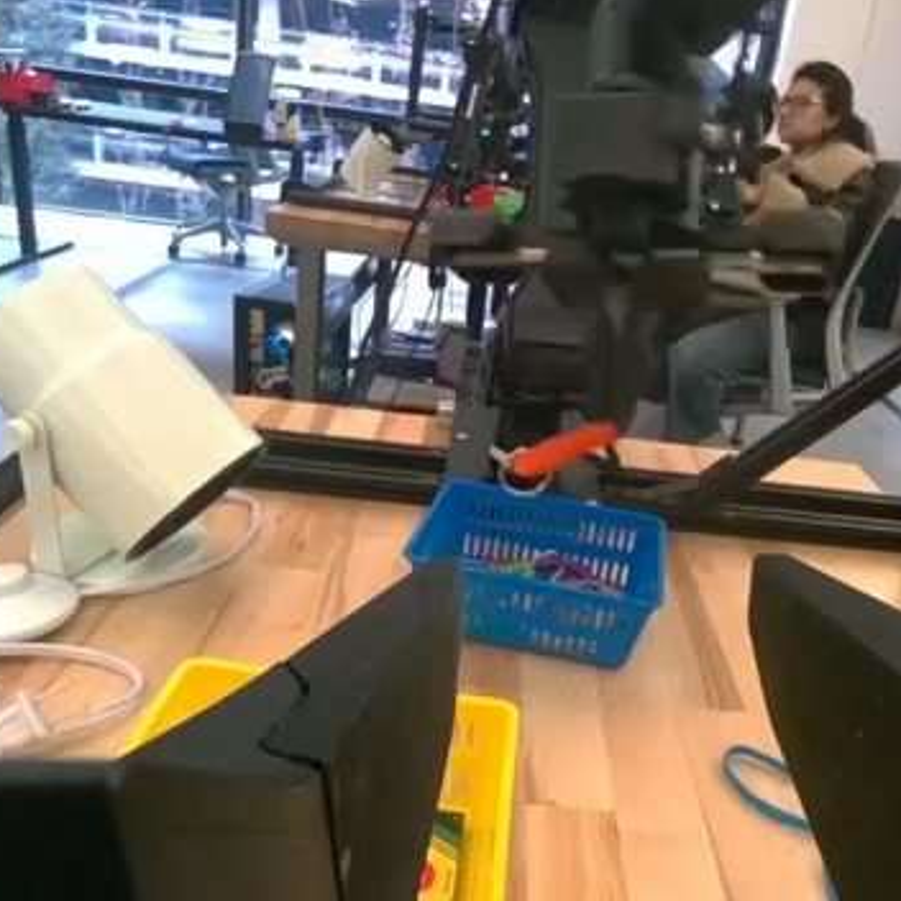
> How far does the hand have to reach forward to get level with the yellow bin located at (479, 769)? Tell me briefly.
Looks like 205 mm.
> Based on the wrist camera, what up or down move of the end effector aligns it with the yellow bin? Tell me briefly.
208 mm down relative to the gripper axis.
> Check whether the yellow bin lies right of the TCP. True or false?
False
